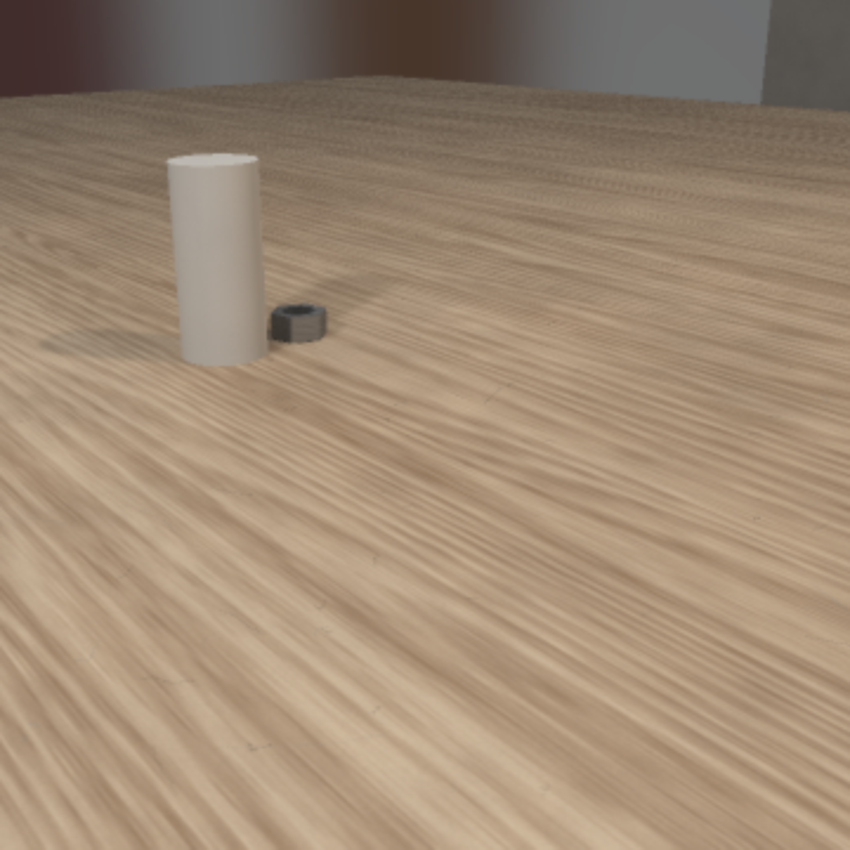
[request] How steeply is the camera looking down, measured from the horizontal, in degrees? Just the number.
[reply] 21
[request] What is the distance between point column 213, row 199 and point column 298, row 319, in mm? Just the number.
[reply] 52
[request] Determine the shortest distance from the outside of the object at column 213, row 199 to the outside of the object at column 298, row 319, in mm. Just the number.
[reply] 7
